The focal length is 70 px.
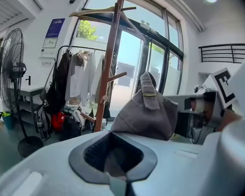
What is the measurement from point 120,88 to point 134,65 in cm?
64.9

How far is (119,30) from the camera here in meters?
1.328

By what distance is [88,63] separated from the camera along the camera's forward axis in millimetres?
829

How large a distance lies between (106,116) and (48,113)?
984 millimetres

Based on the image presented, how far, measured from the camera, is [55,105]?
0.822 meters

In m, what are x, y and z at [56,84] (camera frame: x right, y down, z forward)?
(-0.902, -0.199, 0.746)

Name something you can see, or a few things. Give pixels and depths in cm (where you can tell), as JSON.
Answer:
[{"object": "rack", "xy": [109, 65], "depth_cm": 28.0}, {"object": "cap", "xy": [146, 113]}]

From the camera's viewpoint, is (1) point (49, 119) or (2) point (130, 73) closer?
(1) point (49, 119)

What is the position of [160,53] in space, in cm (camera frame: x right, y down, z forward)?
(116.8, -128.5, 186.2)

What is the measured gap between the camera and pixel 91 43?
4.065 ft

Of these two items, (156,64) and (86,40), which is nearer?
(86,40)

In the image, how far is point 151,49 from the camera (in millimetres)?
1692

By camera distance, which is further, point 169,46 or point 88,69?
point 169,46

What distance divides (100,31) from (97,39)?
233mm

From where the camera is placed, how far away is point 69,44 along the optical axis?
0.997m

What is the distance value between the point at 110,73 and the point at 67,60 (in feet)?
2.154

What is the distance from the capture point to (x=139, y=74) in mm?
1710

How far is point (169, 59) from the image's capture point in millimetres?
2062
